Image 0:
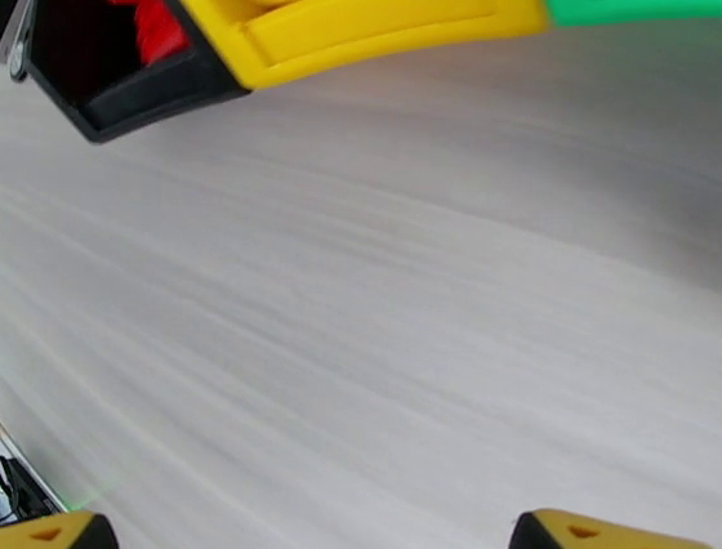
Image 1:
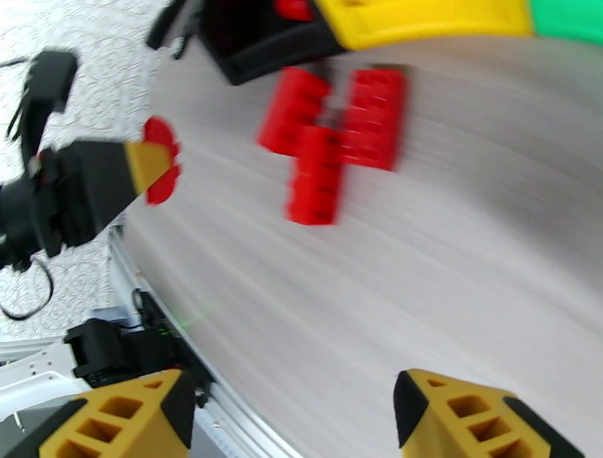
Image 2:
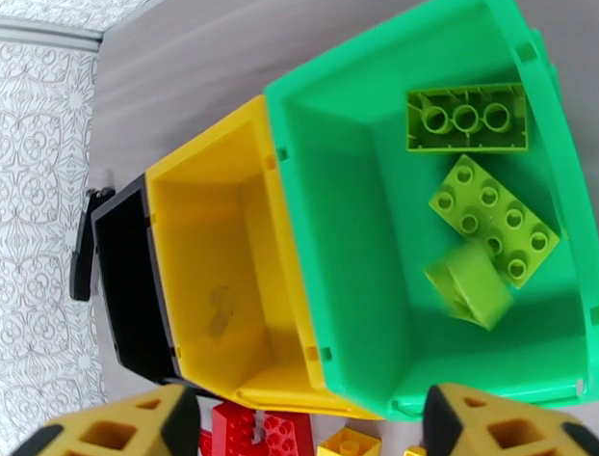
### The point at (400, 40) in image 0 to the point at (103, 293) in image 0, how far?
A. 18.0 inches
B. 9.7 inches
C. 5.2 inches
B

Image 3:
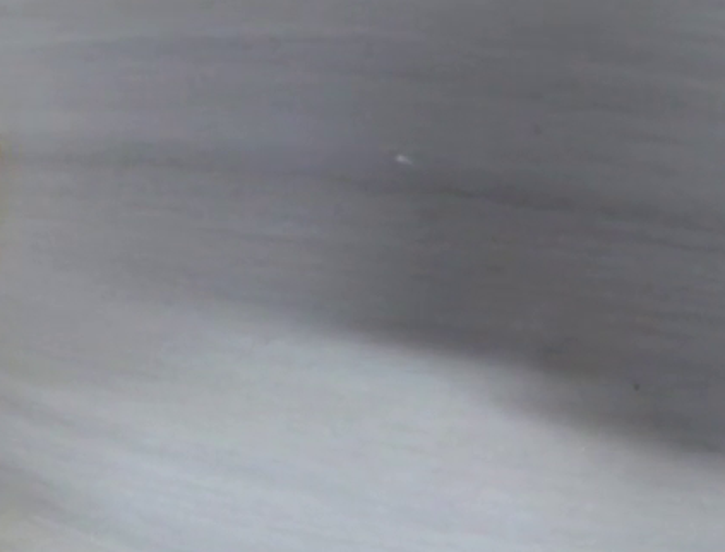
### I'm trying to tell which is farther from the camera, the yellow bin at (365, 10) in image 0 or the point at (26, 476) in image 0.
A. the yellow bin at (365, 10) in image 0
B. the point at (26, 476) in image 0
B

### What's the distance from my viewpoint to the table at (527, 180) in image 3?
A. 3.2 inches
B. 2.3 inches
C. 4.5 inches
C

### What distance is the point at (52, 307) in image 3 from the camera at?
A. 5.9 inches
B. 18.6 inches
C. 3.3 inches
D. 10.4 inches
A

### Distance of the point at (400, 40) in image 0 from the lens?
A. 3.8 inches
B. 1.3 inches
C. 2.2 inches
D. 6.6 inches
D

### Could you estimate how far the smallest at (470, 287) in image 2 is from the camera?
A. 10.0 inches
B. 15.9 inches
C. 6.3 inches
C

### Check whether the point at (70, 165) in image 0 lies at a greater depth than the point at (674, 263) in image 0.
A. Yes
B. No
A

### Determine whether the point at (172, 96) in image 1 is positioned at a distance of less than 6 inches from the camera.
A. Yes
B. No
B

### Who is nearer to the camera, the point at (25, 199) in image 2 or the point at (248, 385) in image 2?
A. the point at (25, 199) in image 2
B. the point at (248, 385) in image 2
B

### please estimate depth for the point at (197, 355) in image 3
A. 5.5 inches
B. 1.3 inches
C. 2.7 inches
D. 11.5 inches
A

